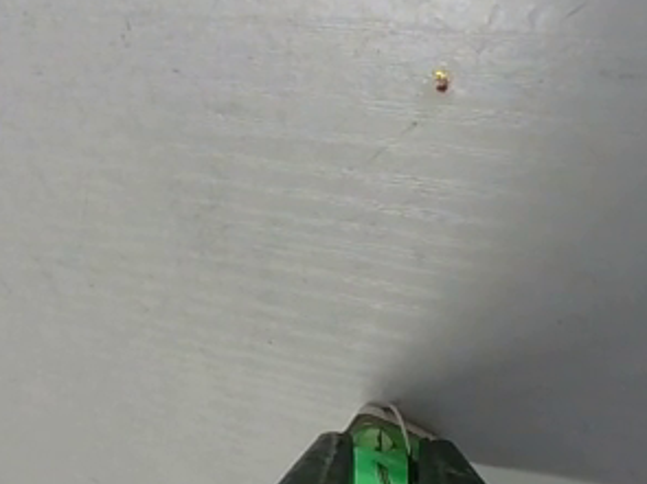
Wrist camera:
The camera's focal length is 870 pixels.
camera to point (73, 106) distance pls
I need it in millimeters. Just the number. 142
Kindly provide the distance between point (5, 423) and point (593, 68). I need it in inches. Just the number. 7.5
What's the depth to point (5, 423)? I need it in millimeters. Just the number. 232
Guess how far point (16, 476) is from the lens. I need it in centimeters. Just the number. 25.4
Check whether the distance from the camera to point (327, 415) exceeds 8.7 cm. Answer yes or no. Yes
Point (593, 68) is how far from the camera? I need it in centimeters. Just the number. 9.7
